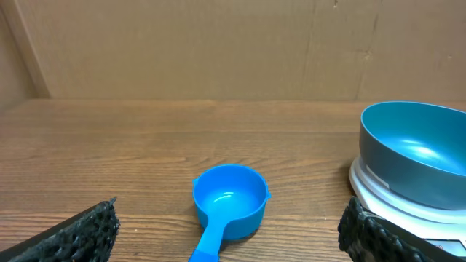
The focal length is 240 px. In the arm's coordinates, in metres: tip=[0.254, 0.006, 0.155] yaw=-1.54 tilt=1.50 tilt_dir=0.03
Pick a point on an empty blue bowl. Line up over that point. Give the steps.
Empty blue bowl: at (415, 151)
Going straight down, the gripper lands: below the image
Offset right in the image ~ 0.269 m
Offset up in the image ~ 0.216 m
Image right, in the arm's axes = (cos(yaw), sin(yaw)) = (cos(-1.54), sin(-1.54)) = (0.031, -1.000)
Image up, in the arm's axes = (-sin(yaw), cos(yaw)) = (1.000, 0.031)
Move = offset right * image right + offset up * image up = 0.269 * (0.031, -1.000) + 0.216 * (1.000, 0.031) = (0.224, -0.262) m
Target = tip + move = (0.254, 0.006) + (0.224, -0.262) = (0.478, -0.256) m
Length of the move = sqrt(0.224**2 + (-0.262)**2) = 0.345 m
Lined up to begin with (within 0.02 m)? 0.345 >= 0.02, so no
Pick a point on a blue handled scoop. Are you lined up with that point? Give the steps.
Blue handled scoop: at (227, 202)
Going straight down, the gripper lands: below the image
Offset right in the image ~ -0.005 m
Offset up in the image ~ 0.155 m
Image right, in the arm's axes = (cos(yaw), sin(yaw)) = (cos(-1.54), sin(-1.54)) = (0.031, -1.000)
Image up, in the arm's axes = (-sin(yaw), cos(yaw)) = (1.000, 0.031)
Move = offset right * image right + offset up * image up = -0.005 * (0.031, -1.000) + 0.155 * (1.000, 0.031) = (0.155, 0.010) m
Target = tip + move = (0.254, 0.006) + (0.155, 0.010) = (0.409, 0.016) m
Length of the move = sqrt(0.155**2 + 0.010**2) = 0.155 m
Lined up (within 0.02 m)? 0.155 >= 0.02, so no
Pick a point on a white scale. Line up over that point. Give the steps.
White scale: at (392, 196)
Going straight down, the gripper lands: below the image
Offset right in the image ~ 0.187 m
Offset up in the image ~ 0.131 m
Image right, in the arm's axes = (cos(yaw), sin(yaw)) = (cos(-1.54), sin(-1.54)) = (0.031, -1.000)
Image up, in the arm's axes = (-sin(yaw), cos(yaw)) = (1.000, 0.031)
Move = offset right * image right + offset up * image up = 0.187 * (0.031, -1.000) + 0.131 * (1.000, 0.031) = (0.137, -0.183) m
Target = tip + move = (0.254, 0.006) + (0.137, -0.183) = (0.391, -0.177) m
Length of the move = sqrt(0.137**2 + (-0.183)**2) = 0.229 m
Lined up to begin with (within 0.02 m)? 0.229 >= 0.02, so no
